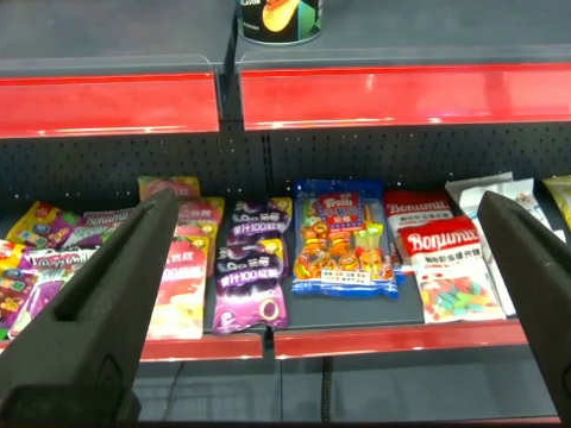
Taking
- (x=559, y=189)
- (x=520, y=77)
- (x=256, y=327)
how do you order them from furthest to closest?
(x=559, y=189)
(x=256, y=327)
(x=520, y=77)

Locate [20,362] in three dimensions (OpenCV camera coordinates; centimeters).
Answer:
(-4.7, 2.6, 7.0)

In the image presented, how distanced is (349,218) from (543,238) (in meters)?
0.569

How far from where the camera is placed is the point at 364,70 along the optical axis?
0.261 m

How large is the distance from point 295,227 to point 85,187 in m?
0.407

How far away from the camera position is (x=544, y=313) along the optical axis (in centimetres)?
8.8

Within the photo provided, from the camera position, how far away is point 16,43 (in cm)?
30.5

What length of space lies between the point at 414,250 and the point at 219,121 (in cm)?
44.1

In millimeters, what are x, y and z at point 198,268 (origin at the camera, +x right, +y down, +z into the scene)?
(-136, 87, 616)

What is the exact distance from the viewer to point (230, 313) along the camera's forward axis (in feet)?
1.905

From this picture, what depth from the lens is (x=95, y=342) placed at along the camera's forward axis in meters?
0.076

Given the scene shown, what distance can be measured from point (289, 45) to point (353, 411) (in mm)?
811

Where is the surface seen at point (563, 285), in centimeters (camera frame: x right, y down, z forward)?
(6.2, 1.6, 8.2)

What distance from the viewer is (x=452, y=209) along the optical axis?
26.99 inches

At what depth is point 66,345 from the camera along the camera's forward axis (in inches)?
2.89

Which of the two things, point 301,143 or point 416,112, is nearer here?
point 416,112

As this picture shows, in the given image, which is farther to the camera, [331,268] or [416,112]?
[331,268]

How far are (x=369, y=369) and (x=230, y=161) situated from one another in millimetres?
581

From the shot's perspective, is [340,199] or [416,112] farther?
[340,199]

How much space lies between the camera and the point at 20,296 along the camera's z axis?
63.8 cm

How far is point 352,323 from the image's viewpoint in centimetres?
57.5

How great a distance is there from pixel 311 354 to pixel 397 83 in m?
0.449

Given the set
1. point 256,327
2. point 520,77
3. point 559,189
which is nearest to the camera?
point 520,77
